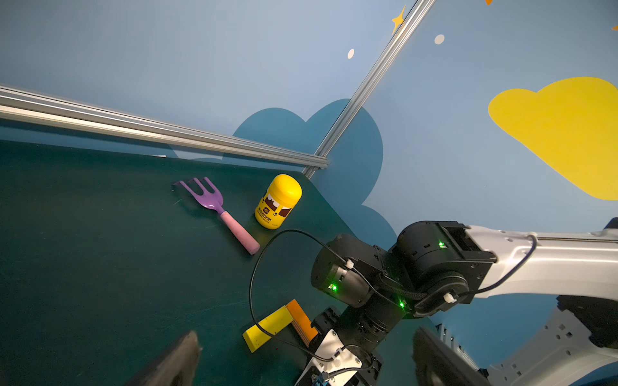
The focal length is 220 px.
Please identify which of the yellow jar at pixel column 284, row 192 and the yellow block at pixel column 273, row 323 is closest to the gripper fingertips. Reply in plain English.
The nearer one: the yellow block.
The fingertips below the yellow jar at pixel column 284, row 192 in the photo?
Yes.
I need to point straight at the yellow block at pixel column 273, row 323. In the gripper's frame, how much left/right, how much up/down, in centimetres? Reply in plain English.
Move the gripper 5.0cm to the left and 22.0cm down.
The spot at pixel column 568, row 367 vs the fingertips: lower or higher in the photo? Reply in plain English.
The spot at pixel column 568, row 367 is lower in the photo.
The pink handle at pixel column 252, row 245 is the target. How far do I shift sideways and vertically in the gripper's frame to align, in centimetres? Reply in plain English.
To center the pink handle at pixel column 252, row 245 on the tool axis, the gripper moves 10.2cm to the left and 16.2cm down.
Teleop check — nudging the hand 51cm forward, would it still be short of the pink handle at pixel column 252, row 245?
no
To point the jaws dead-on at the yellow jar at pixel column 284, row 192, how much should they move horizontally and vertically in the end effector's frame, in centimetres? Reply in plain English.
To center the yellow jar at pixel column 284, row 192 on the tool axis, the gripper moves 4.4cm to the left and 9.1cm down.
